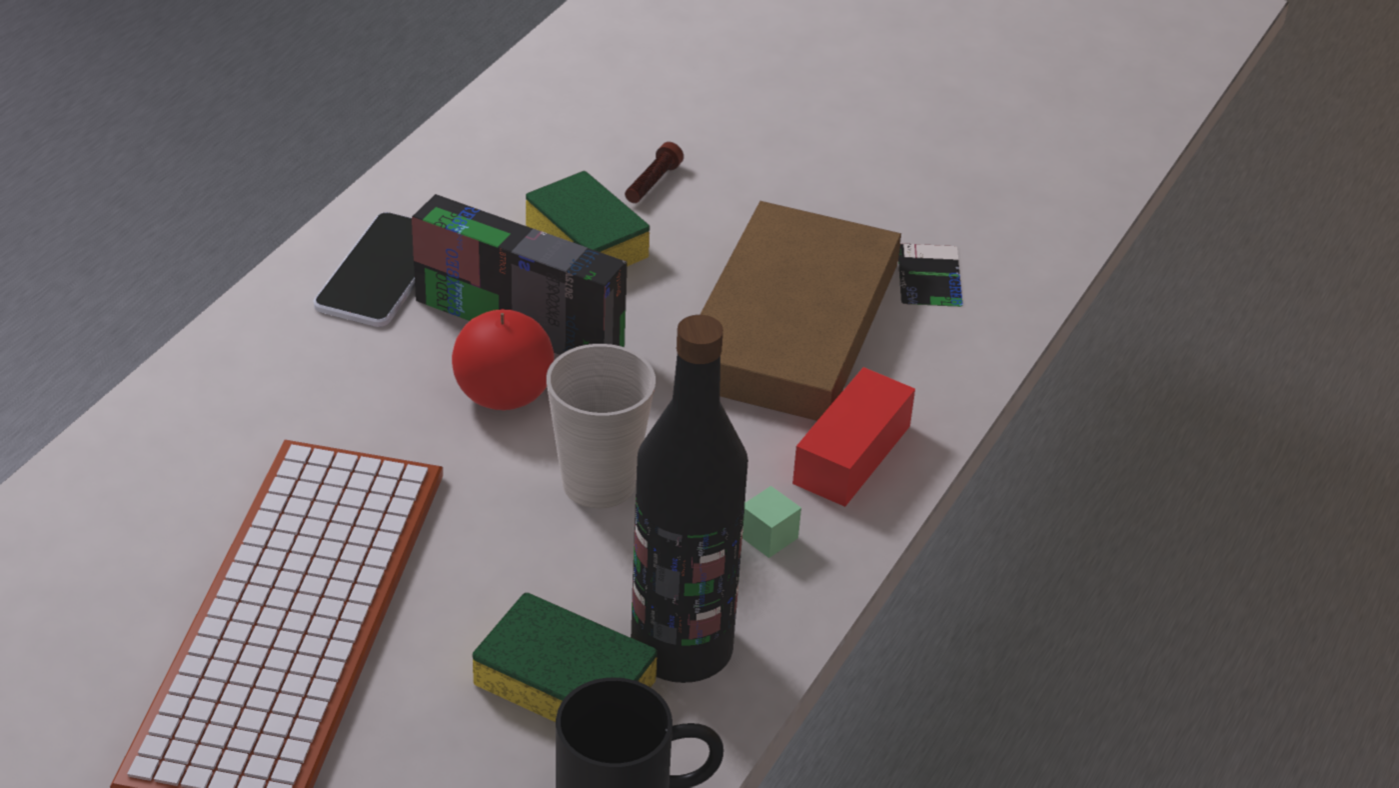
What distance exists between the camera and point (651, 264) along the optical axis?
2019 millimetres

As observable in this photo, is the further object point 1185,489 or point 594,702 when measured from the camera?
point 1185,489

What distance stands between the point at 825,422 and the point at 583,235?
1.024 feet

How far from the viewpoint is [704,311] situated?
191.6 centimetres

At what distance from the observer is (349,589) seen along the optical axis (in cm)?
168.6

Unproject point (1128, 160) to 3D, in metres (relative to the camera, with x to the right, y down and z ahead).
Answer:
(0.408, -0.222, 2.172)

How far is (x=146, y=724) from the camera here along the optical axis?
1.585m

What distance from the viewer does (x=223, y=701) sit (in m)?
1.600

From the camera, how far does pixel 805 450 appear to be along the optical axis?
1.786m

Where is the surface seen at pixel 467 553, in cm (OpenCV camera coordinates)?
(-17.7, 12.2, 174.2)

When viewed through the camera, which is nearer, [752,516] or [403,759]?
[403,759]

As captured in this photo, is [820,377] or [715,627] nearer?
[715,627]

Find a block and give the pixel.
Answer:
(853, 436)

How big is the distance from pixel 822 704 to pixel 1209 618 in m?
0.486

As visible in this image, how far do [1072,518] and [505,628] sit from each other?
4.300ft

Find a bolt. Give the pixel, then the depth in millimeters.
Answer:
[655, 171], 2093 millimeters

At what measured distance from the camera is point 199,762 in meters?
1.558

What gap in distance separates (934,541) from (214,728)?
4.393 feet

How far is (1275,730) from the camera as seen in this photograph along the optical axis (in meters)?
2.564
